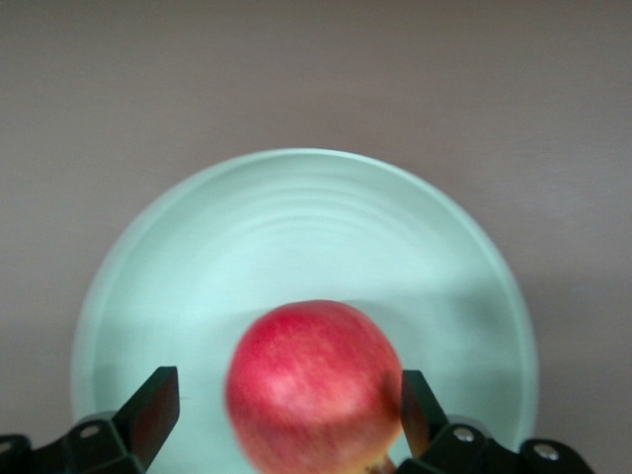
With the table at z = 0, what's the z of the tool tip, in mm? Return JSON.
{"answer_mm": 53}
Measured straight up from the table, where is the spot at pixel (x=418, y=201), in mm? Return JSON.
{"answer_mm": 18}
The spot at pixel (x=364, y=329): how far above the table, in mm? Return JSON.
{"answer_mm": 57}
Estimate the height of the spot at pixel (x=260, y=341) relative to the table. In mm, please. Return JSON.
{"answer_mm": 62}
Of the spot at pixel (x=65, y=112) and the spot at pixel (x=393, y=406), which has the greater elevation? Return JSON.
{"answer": "spot at pixel (x=393, y=406)"}
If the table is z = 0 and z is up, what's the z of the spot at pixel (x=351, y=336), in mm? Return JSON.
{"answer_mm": 63}
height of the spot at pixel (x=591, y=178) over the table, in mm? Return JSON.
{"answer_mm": 0}
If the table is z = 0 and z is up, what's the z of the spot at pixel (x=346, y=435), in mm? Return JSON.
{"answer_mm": 78}
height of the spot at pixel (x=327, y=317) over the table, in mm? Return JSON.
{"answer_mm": 59}
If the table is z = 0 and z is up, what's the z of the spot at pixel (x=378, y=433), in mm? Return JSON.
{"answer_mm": 73}
